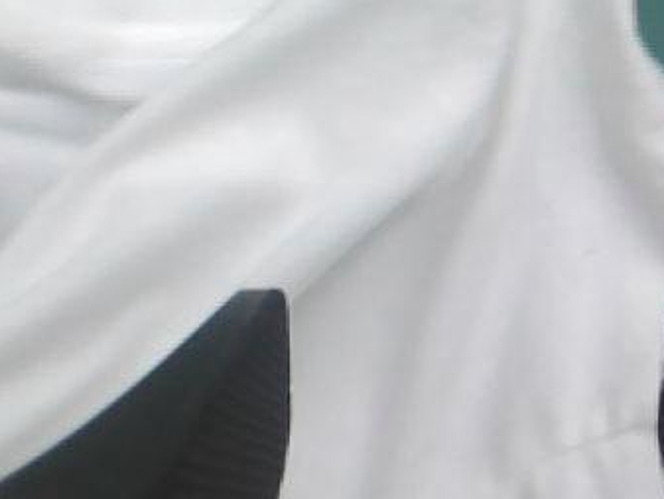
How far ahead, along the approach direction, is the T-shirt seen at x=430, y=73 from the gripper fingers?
Approximately 11.4 cm.
